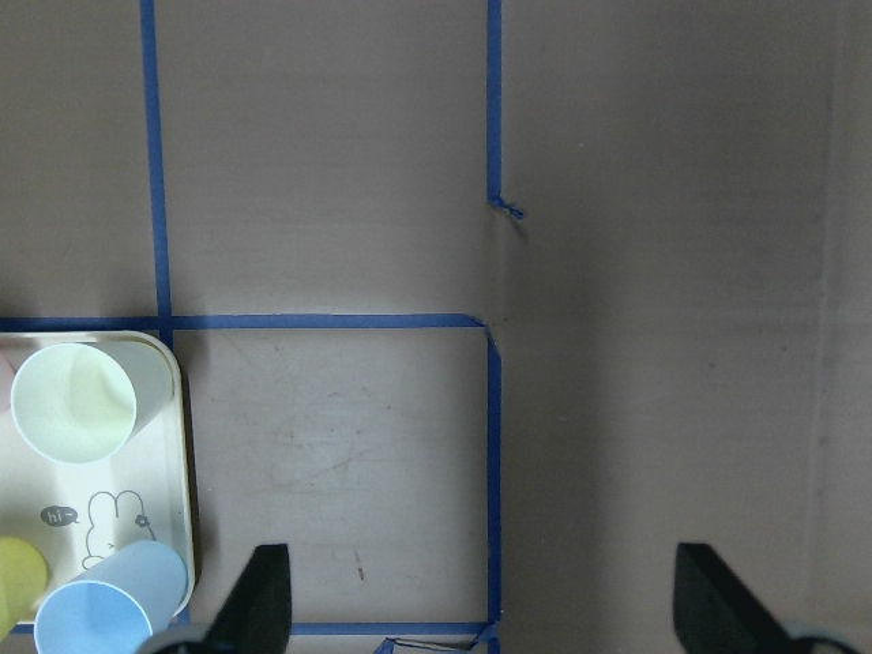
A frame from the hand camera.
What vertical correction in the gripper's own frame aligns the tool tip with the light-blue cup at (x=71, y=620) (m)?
down by 0.167
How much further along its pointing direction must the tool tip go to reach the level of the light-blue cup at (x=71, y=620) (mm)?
249
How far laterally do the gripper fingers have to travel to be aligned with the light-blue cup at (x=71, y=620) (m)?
left by 0.262
